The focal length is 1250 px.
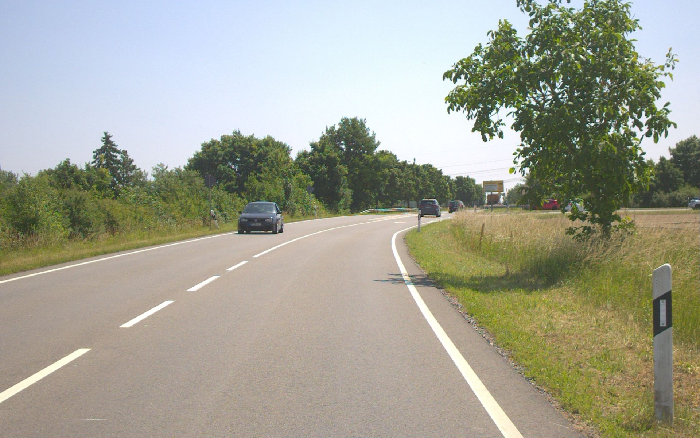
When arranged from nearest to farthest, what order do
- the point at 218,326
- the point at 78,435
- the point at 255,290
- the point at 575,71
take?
the point at 78,435 → the point at 218,326 → the point at 255,290 → the point at 575,71

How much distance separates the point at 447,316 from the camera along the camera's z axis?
638 inches

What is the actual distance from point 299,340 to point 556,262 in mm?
9616

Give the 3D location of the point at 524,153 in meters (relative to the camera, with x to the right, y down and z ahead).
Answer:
(3.61, -1.24, 25.54)

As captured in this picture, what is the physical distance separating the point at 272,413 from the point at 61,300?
9.89 m

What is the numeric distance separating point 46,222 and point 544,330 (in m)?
25.9

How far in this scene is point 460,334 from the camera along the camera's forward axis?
556 inches

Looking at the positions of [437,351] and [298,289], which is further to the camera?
[298,289]

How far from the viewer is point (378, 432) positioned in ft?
26.9

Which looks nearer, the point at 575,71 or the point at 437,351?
the point at 437,351

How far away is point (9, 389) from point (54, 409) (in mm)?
1192

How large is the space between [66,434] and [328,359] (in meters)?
4.12

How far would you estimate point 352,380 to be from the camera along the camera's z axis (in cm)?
1053

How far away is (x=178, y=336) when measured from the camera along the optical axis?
13.7 m

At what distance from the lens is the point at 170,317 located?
51.5 ft

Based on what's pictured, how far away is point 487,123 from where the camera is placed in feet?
79.6

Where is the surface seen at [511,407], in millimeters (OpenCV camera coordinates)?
(1204, 1404, 9180)

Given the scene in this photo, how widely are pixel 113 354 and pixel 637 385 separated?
4965 millimetres

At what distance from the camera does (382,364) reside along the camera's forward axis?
457 inches

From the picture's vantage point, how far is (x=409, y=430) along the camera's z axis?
27.1 feet

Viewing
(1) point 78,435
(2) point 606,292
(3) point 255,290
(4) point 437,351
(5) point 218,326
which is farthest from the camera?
(3) point 255,290

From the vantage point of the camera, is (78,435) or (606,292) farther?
(606,292)

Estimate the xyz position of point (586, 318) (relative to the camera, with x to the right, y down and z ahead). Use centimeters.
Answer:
(322, 138, 1681)
